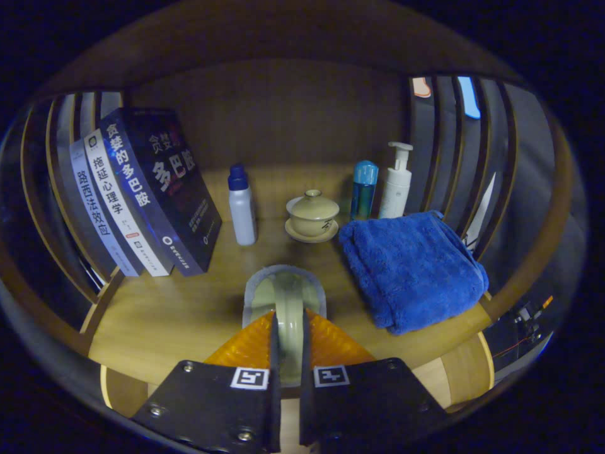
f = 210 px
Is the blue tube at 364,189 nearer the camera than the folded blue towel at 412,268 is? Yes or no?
No
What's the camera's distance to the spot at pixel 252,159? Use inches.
12.7 inches
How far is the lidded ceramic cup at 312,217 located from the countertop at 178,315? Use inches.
8.9 inches
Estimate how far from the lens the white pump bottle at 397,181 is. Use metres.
0.306 metres
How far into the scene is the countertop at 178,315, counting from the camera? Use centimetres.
18.7 centimetres
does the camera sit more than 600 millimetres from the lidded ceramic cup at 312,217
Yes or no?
No
